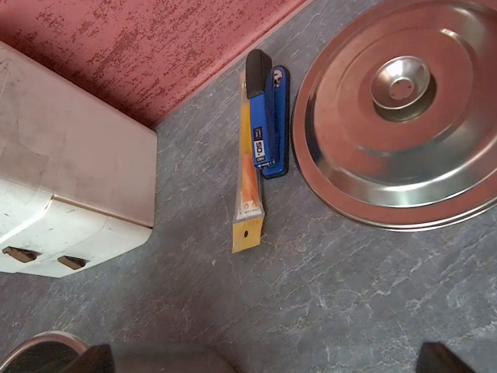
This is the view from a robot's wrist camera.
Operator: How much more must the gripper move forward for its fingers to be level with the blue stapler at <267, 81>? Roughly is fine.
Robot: 14 inches
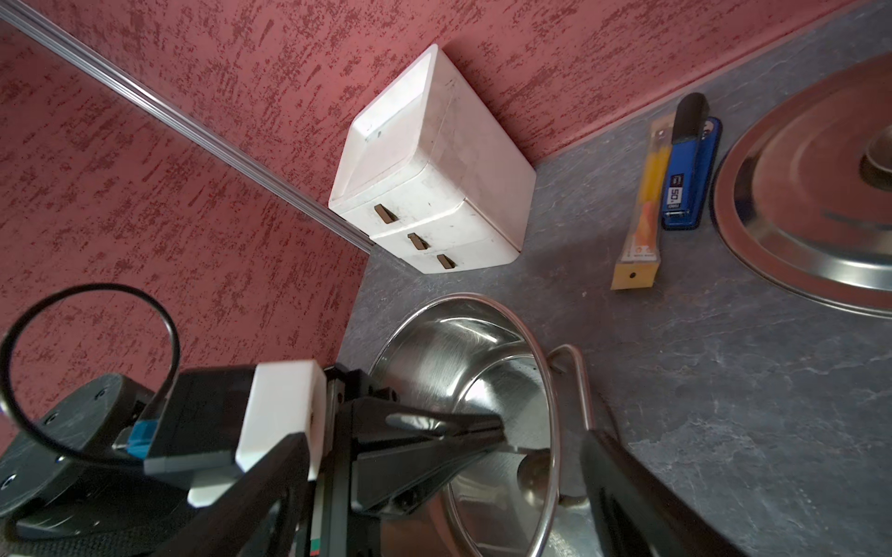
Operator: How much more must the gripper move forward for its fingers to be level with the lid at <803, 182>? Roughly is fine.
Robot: 10 inches
